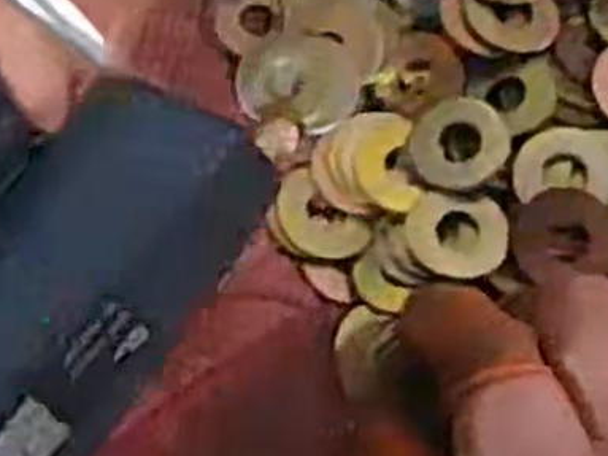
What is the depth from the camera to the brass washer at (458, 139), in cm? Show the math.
Edges: (405, 145), (511, 145)
Real size across the view: about 2.6 cm
Size in the image = 511 - 405 = 106 px
Focal length: about 1250 px
Depth = focal length * real size / size in the image = 1250 * 2.6 / 106 = 30.7 cm
